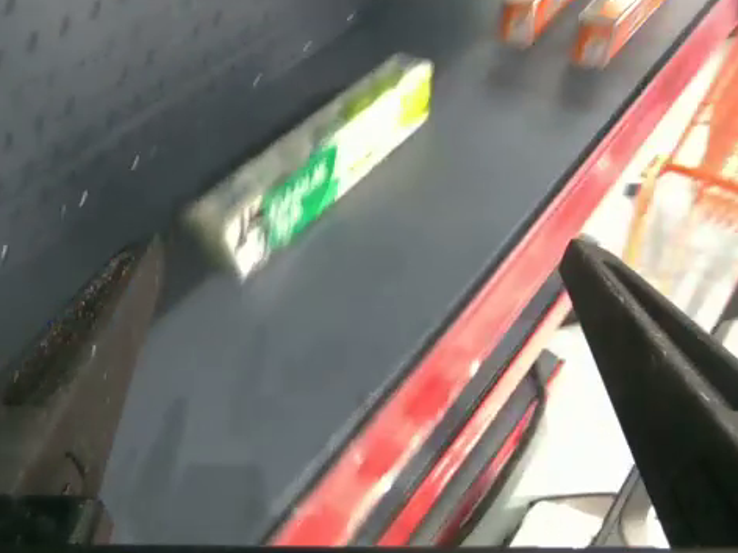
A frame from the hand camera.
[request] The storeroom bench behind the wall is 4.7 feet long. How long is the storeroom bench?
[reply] 4.7 feet
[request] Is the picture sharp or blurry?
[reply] Blurry, especially the boxes
[request] please estimate depth for point column 296, row 489
[reply] 27 centimetres
[request] Estimate the camera's range to point column 179, row 375.
[reply] 30 centimetres
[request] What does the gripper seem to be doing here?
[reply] Reaching for a box on a shelf
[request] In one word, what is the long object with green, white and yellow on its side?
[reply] Box
